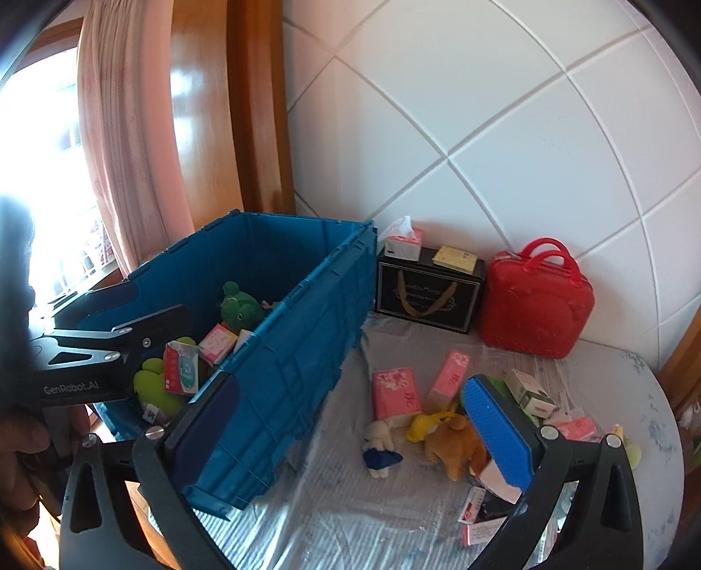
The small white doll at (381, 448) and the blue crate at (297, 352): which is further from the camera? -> small white doll
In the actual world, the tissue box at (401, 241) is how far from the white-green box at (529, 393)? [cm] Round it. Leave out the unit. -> 45
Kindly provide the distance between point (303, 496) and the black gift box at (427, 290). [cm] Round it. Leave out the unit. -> 55
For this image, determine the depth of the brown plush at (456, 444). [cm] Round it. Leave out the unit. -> 35
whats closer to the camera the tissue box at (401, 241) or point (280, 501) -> point (280, 501)
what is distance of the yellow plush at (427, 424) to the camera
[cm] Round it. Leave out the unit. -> 44
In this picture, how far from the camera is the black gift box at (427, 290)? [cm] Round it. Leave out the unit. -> 67
